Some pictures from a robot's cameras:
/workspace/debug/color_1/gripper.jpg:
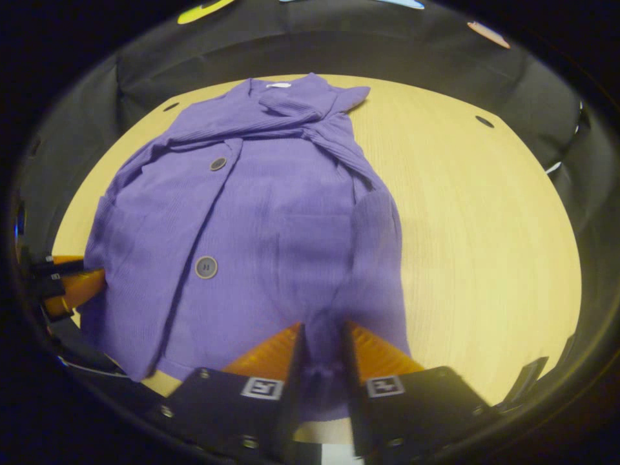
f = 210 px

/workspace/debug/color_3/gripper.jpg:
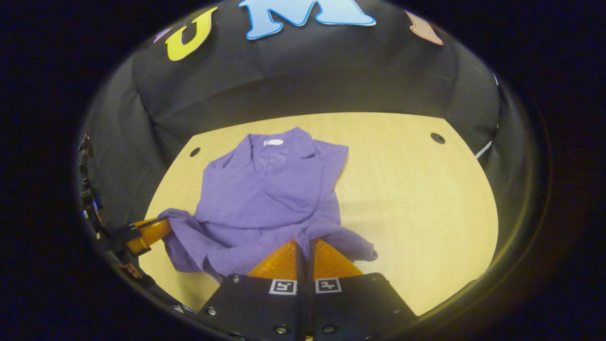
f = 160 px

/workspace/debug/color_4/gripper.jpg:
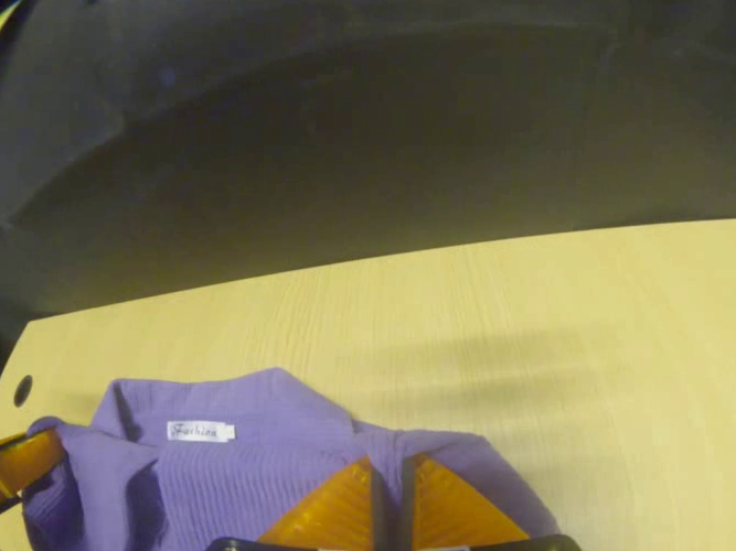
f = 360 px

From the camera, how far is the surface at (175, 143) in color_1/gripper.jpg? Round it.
9 inches
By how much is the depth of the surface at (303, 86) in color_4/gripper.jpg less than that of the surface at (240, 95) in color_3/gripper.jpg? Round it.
9 inches
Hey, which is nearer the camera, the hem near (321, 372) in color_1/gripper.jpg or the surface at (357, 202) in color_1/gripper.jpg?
the hem near (321, 372) in color_1/gripper.jpg
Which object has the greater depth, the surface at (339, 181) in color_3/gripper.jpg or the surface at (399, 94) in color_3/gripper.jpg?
the surface at (399, 94) in color_3/gripper.jpg
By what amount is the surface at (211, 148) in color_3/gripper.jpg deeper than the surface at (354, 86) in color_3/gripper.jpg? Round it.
4 inches
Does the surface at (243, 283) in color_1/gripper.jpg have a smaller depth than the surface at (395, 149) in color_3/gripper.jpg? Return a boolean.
true
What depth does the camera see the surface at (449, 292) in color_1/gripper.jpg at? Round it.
6 inches
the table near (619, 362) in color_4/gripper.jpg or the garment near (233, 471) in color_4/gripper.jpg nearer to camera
the garment
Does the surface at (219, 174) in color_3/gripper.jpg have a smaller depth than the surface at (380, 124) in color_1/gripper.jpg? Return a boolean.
false
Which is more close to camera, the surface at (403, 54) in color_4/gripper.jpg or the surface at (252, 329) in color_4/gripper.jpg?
the surface at (403, 54) in color_4/gripper.jpg
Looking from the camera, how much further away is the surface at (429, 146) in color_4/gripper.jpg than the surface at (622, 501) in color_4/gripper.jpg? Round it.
5 inches
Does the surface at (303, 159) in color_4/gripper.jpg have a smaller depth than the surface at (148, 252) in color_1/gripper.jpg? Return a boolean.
false
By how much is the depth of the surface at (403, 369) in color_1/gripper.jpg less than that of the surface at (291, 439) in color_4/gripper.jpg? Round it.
4 inches
